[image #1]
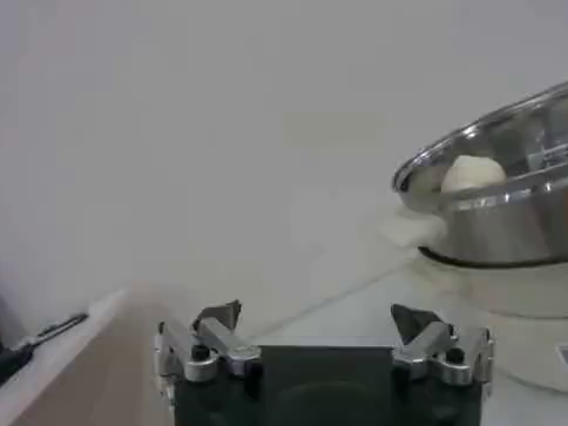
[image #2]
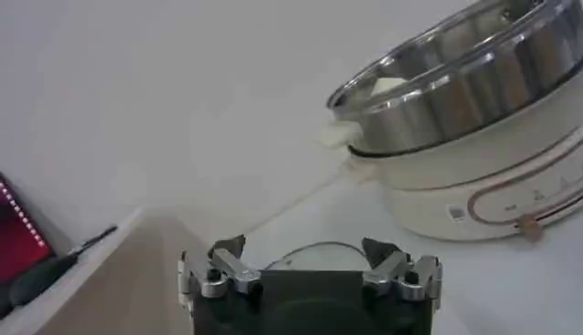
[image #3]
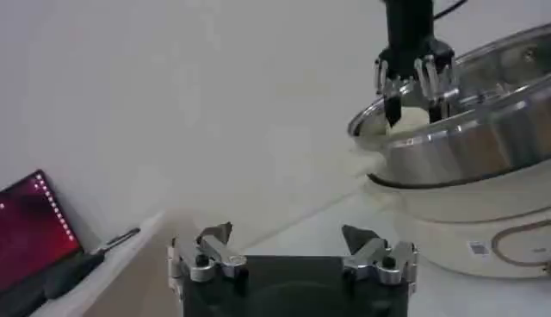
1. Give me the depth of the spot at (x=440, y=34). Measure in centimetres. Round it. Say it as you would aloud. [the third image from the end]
Sixty-three centimetres
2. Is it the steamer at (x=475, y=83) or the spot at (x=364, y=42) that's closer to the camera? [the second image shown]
The steamer at (x=475, y=83)
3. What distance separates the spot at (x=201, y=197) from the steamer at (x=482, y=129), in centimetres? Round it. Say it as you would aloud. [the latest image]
Sixty-three centimetres
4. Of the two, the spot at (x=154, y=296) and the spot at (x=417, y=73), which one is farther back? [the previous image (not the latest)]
The spot at (x=154, y=296)
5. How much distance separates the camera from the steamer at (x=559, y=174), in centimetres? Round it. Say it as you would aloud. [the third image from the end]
Twenty-six centimetres
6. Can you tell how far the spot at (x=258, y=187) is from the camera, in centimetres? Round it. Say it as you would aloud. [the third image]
Seventy-four centimetres
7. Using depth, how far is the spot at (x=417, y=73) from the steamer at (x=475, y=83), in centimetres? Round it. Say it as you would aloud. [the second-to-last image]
Twenty-six centimetres
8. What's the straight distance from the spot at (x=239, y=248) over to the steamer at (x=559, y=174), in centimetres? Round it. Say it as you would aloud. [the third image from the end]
Fifty-four centimetres
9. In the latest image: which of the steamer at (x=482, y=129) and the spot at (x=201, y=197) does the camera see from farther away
The spot at (x=201, y=197)
